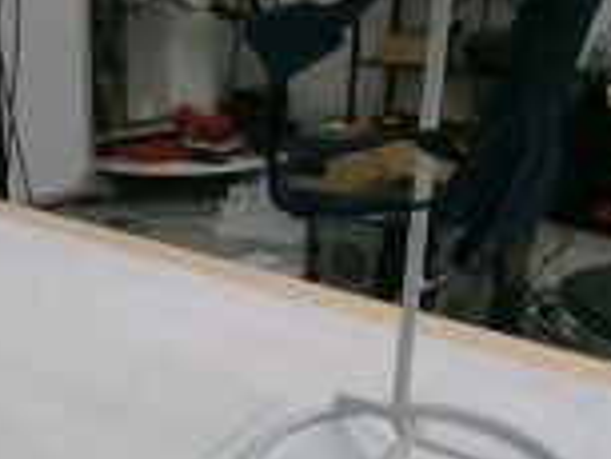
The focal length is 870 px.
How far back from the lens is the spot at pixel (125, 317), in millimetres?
It's about 483 millimetres away.
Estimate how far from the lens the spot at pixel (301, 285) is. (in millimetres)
Roughly 545 millimetres from the viewpoint.
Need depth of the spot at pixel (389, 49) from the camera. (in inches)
I'd estimate 128.8 inches.
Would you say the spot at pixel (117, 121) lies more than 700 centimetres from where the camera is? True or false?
false
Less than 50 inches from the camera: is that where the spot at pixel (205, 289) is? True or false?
true
